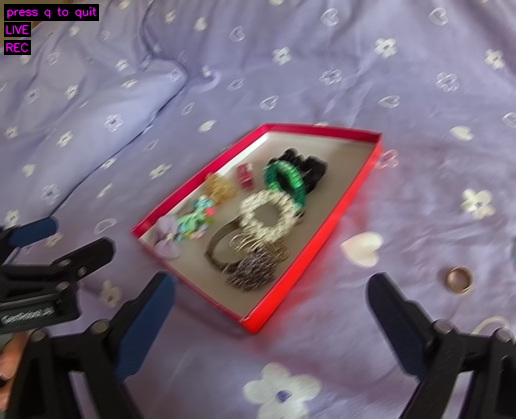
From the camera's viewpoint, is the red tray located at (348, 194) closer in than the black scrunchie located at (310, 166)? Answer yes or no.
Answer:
yes
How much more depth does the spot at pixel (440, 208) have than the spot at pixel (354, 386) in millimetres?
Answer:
86 millimetres
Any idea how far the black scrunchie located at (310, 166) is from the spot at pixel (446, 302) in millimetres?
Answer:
214 millimetres
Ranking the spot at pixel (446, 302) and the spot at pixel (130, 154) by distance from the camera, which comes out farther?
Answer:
the spot at pixel (130, 154)
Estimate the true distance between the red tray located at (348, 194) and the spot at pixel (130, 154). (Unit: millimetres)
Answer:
533 millimetres
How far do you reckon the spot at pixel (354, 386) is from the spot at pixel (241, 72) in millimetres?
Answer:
662 millimetres
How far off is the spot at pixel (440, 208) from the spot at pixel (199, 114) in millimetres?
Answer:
542 millimetres
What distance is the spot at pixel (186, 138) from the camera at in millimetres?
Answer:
511 millimetres
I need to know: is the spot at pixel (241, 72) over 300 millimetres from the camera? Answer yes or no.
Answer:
yes
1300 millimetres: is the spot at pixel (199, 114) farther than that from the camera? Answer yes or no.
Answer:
no
